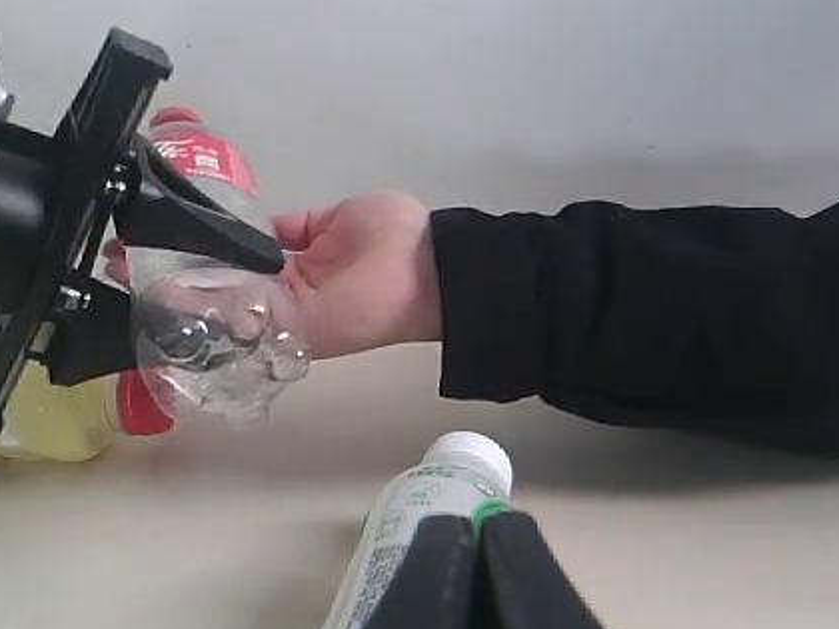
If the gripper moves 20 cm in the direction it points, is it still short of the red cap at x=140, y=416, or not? Yes
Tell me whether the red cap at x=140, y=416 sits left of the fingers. Yes
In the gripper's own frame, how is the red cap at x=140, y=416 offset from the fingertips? 16.0 cm left / 14.8 cm down / 34.6 cm forward
